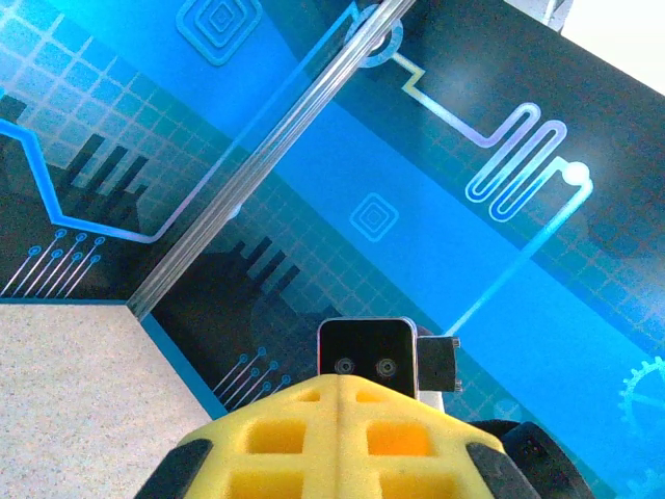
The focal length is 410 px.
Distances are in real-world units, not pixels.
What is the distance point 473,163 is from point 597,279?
284mm

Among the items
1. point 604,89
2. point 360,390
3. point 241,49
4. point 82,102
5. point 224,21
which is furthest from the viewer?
point 604,89

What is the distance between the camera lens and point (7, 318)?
0.592 metres

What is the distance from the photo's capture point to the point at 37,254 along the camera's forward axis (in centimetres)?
62.9

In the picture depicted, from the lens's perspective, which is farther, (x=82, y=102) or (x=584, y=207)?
(x=584, y=207)

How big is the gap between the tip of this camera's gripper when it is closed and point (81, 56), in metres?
0.560

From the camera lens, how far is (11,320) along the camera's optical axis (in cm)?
59.3

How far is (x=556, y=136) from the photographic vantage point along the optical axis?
701 millimetres

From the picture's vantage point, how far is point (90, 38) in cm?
47.6

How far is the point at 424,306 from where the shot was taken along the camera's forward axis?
28.92 inches

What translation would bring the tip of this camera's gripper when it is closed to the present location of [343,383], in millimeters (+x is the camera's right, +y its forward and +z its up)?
(1, -8, 6)

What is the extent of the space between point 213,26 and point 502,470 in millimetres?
661

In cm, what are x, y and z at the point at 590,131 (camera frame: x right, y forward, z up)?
(44.3, 68.7, 20.1)

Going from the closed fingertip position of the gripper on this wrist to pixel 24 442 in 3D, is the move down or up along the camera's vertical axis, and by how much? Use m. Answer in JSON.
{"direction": "down", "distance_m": 0.191}

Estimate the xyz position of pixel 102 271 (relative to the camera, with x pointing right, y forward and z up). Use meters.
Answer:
(-0.437, 0.763, -0.043)

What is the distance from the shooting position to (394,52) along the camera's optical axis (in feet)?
2.647

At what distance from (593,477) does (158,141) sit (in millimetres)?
875

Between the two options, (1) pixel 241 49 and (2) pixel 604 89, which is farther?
(2) pixel 604 89

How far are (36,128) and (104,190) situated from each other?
15.1cm

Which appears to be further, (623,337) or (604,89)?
(604,89)

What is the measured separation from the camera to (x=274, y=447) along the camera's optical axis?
0.072 meters

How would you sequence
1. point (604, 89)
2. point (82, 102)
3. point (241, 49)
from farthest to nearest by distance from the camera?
point (604, 89) > point (241, 49) > point (82, 102)

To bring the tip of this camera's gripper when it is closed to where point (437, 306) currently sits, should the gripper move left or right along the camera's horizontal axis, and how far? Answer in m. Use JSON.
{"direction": "right", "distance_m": 0.189}

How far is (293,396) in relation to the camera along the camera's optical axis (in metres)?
0.079

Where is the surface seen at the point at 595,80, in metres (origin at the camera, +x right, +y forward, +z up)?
(0.456, 0.693, 0.291)

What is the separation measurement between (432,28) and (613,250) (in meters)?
0.526

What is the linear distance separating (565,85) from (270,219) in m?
0.603
